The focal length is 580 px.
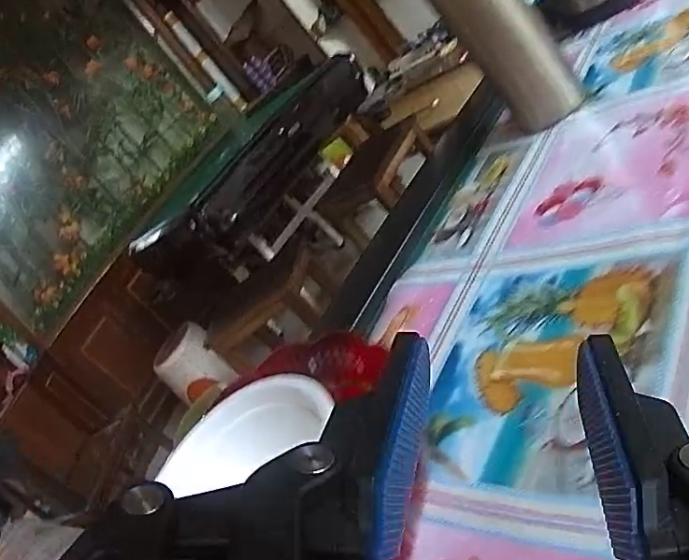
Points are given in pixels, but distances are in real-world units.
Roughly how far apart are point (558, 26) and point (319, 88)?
56.29 inches

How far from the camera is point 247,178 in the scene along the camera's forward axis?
1725mm

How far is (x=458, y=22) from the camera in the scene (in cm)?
38.7

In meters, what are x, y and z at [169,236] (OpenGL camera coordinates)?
(-0.585, 0.128, -1.846)

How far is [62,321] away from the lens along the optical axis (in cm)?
270.3

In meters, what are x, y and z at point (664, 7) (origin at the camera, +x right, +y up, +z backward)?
(0.277, 0.243, -0.412)

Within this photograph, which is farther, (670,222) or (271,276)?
(271,276)

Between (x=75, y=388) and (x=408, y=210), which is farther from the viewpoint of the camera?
(x=75, y=388)

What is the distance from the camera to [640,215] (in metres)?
0.267

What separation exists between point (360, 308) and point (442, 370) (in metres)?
0.122

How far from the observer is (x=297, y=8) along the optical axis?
3062 millimetres

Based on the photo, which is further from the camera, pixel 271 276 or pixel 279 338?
pixel 279 338

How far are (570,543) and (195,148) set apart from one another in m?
3.439

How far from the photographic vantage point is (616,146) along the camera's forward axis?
0.326 m

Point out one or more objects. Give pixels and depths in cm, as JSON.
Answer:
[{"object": "patterned tablecloth", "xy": [667, 156], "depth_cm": 28.1}]

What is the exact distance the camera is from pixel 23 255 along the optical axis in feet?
8.735

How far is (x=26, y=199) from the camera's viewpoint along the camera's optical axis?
2.701 meters

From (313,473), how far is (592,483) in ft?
0.490
